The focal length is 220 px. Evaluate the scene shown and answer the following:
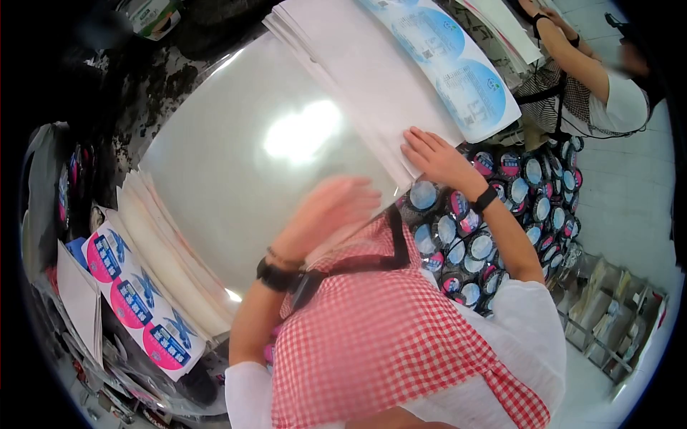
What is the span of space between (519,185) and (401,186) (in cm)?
109.4

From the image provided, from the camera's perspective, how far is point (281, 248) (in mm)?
292

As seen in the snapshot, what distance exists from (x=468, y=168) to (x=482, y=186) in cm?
4.1

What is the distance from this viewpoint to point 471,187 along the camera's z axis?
356 millimetres

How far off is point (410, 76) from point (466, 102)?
0.12 metres

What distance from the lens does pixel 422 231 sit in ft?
3.47

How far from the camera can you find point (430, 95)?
39.0 centimetres

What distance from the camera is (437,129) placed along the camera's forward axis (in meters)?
0.41

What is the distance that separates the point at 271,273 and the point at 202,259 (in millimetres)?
222

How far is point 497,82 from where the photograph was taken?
319mm

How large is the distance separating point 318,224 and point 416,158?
0.22m

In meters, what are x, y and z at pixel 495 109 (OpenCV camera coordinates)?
(0.290, -0.222, 0.342)

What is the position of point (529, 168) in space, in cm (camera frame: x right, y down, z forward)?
(104.9, -29.3, 98.7)

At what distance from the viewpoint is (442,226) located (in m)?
1.08

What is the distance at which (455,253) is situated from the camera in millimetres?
1169

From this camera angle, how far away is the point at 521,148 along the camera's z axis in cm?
101.3

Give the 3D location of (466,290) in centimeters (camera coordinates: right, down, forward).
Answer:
(75.2, 48.9, 128.2)
